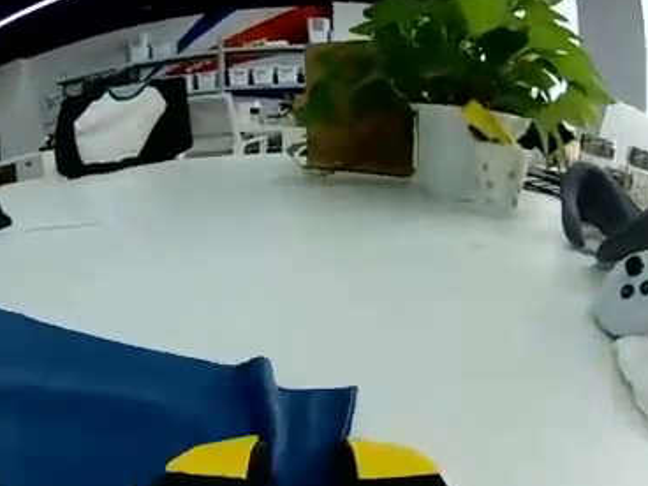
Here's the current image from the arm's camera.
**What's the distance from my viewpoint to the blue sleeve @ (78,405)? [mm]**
I'd estimate 120 millimeters.

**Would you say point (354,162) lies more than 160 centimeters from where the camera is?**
No.

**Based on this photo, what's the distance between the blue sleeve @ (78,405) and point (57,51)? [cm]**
About 671.4 centimeters apart.

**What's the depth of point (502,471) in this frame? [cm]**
Roughly 10.3 centimeters.

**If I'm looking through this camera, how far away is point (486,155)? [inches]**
Point (486,155) sits about 16.5 inches away.

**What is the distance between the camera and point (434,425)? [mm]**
Depth: 128 millimeters.

